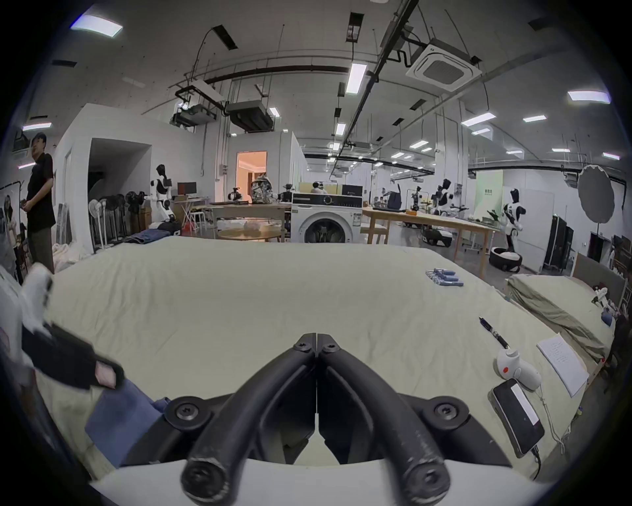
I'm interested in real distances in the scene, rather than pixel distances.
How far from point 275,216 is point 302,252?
0.966m

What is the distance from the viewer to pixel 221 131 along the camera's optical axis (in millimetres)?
4952

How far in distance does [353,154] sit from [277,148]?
3780 mm

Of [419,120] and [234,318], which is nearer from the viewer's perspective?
[234,318]

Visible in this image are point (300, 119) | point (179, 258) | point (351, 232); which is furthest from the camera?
point (300, 119)

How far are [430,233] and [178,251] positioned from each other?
4432 mm

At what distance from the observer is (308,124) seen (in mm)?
7513

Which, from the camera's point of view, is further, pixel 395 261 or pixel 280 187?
pixel 280 187

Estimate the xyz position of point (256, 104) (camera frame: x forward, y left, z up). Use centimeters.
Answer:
(397.7, 164.4, 413.5)

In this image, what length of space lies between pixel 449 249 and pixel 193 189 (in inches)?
279.41

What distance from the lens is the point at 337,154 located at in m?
7.770

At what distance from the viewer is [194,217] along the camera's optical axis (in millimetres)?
3904

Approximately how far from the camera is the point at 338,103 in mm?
6349

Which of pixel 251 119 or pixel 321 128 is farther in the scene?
pixel 321 128

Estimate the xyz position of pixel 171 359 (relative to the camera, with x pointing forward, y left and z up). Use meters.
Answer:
(0.238, 0.263, -0.194)

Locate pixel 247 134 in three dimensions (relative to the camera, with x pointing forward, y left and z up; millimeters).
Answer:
(5527, 2445, 4236)

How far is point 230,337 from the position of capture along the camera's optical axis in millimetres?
326

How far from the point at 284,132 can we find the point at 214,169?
8.914 ft

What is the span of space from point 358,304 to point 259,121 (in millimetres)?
6234

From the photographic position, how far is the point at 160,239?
35.97 inches

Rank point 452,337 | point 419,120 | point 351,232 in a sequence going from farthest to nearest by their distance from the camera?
1. point 419,120
2. point 351,232
3. point 452,337

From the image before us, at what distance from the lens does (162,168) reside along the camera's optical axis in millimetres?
2685

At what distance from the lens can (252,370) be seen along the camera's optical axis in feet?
0.854
